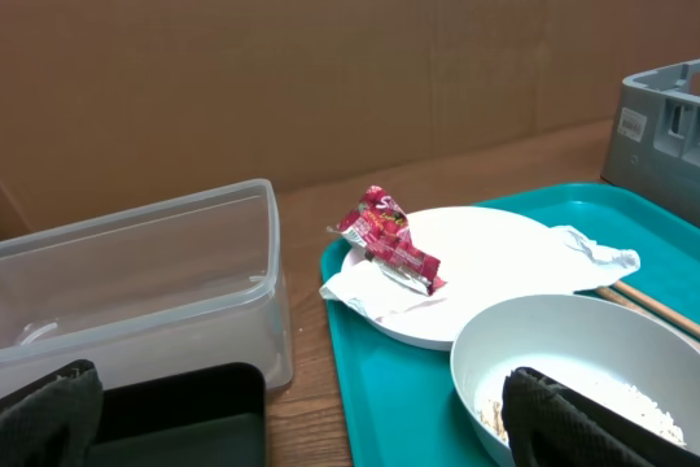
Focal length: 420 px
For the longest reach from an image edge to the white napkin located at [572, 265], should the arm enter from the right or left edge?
Left

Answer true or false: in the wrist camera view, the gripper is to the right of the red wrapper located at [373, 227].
False

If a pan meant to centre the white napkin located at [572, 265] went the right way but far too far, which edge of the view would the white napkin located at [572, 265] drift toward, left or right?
Left

